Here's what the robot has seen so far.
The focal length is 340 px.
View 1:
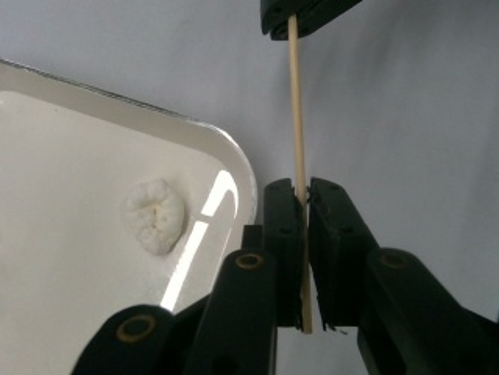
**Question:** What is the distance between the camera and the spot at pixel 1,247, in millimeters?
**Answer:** 147 mm

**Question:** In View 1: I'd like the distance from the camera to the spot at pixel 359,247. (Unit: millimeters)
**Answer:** 74 mm

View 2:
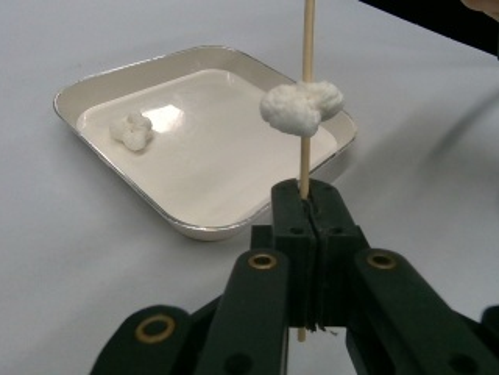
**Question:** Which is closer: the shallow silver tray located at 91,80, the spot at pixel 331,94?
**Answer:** The spot at pixel 331,94

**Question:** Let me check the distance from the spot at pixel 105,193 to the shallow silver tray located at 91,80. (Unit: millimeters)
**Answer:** 85 mm

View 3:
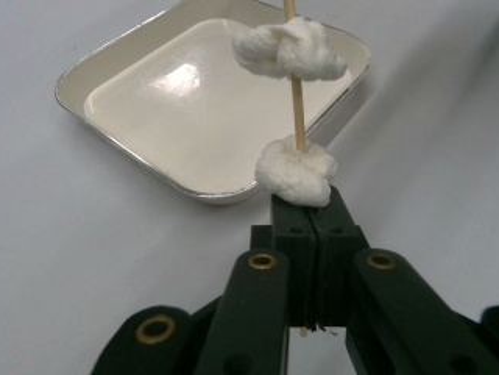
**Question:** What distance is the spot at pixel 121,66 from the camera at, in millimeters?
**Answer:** 232 mm

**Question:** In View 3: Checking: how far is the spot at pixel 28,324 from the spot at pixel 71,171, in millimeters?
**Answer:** 80 mm

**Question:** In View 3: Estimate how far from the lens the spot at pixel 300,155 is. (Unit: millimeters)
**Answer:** 101 mm

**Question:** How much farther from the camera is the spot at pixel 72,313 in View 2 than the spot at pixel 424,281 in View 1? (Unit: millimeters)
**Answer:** 77 mm

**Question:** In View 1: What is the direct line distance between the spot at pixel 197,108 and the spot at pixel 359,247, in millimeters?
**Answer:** 102 mm

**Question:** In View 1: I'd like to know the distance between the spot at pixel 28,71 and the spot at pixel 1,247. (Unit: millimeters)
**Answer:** 74 mm

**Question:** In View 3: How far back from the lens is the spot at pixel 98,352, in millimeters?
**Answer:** 133 mm

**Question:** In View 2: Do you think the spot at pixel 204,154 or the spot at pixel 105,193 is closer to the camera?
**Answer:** The spot at pixel 105,193

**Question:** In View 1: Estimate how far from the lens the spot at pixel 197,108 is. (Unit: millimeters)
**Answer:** 150 mm

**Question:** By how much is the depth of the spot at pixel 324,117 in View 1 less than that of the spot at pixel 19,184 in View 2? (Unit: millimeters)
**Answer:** 36 mm

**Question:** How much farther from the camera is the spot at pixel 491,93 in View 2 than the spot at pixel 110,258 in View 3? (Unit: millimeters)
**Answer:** 182 mm

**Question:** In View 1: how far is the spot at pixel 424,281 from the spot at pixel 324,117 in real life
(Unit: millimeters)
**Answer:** 95 mm

